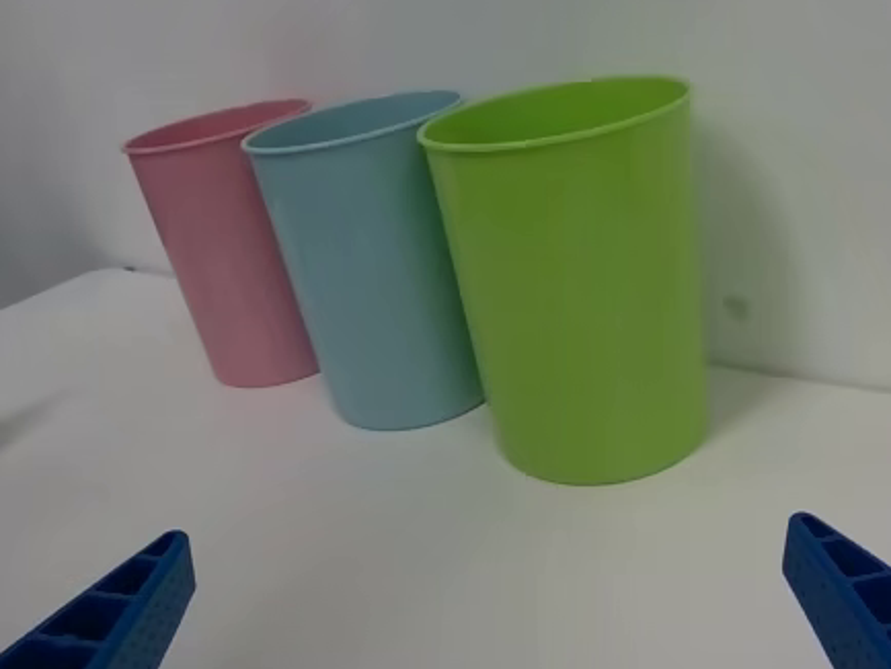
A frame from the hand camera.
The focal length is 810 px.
(1) Check whether the width of the green bin at (586,282) is under 0.07 meters. (yes/no)
Solution: no
(2) What would a ruler say the green bin at (586,282) is, lengthwise?
Solution: about 0.270 meters
(3) Compare the pink bin at (216,251) with the green bin at (586,282): which one is closer to the camera?
Solution: the green bin
(4) Camera-to-blue bin at (368,259) range?
Solution: about 0.547 meters
